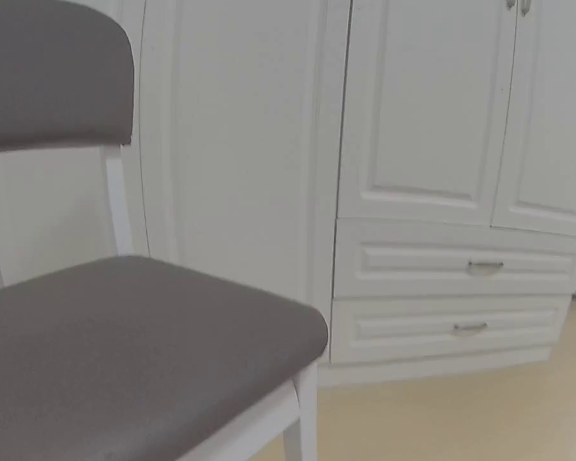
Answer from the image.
**Question:** Not the pixel distance, the real one: how far is the spot at [322, 197] from the spot at [293, 282]?
1. 19.7 cm 2. 6.3 cm 3. 11.1 cm 4. 35.0 cm
**Answer:** 1

**Question:** is the spot at [242, 200] nearer to camera compared to the spot at [157, 453]
1. Yes 2. No
**Answer:** 2

**Question:** What's the distance from my viewpoint to the spot at [322, 197]?
1. 71.0 cm 2. 24.9 cm 3. 42.0 cm
**Answer:** 1

**Question:** Tell me the distance from the camera to the spot at [302, 167].
1. 69.7 cm 2. 233.7 cm 3. 38.0 cm 4. 127.6 cm
**Answer:** 1

**Question:** From where this photo was taken, how far away is the spot at [291, 53]?
1. 37.5 cm 2. 113.5 cm 3. 65.2 cm
**Answer:** 3

**Question:** Find the distance between the spot at [293, 282] and the camera.
1. 47.9 cm 2. 74.3 cm 3. 30.9 cm
**Answer:** 2

**Question:** Give me the direct distance from the spot at [238, 25] to the spot at [302, 167].
1. 13.1 cm 2. 48.5 cm 3. 31.3 cm 4. 20.2 cm
**Answer:** 3

